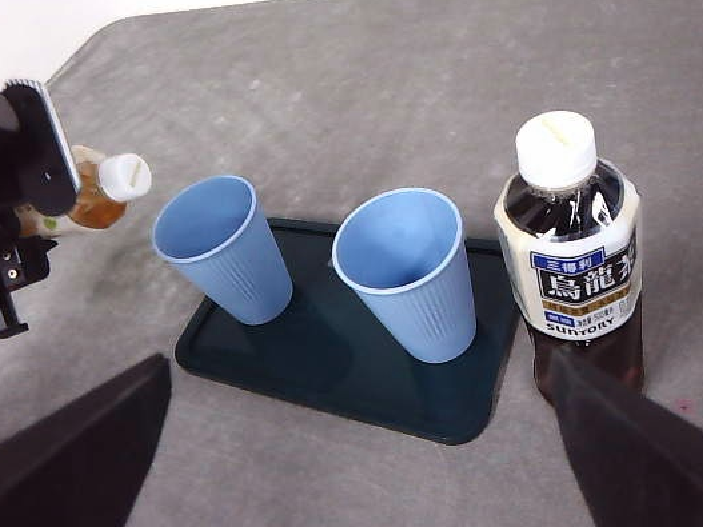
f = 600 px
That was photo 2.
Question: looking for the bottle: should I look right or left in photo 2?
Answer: right

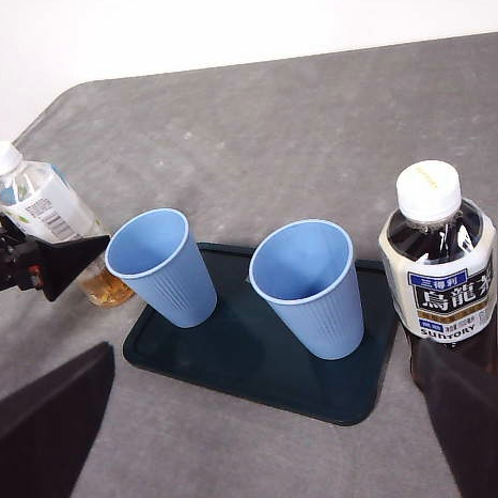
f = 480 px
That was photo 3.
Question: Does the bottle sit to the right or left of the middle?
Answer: right

